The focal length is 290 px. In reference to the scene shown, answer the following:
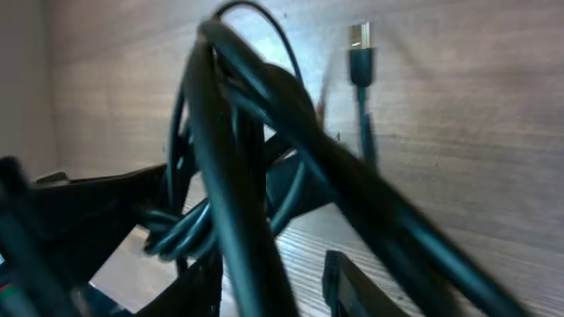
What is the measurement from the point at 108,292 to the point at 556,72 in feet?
2.677

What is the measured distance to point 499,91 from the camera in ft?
0.756

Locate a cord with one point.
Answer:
(236,167)

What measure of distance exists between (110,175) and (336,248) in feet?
1.557

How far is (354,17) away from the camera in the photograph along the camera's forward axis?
0.282m

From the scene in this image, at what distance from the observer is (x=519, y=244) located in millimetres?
237

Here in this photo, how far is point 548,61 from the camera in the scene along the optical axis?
0.214 m

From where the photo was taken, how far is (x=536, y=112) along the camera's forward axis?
22.0cm

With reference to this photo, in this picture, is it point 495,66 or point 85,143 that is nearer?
point 495,66

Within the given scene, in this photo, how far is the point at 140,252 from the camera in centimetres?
54.8

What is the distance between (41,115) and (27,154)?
0.095m

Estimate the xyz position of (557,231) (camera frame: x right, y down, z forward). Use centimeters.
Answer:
(21.0, 5.6, 22.4)

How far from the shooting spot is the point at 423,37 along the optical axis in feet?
0.831

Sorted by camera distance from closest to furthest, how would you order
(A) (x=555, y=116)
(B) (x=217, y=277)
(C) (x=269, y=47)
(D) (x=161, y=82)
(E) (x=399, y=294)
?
(B) (x=217, y=277) → (A) (x=555, y=116) → (E) (x=399, y=294) → (C) (x=269, y=47) → (D) (x=161, y=82)

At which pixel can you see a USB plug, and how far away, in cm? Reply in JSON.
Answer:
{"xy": [360, 51], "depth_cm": 28.3}

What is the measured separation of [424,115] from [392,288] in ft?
0.582

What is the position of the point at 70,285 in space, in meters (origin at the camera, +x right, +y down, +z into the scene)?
(-0.094, 0.056, 0.126)

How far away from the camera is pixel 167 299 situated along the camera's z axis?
61mm

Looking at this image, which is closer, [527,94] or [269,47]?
[527,94]
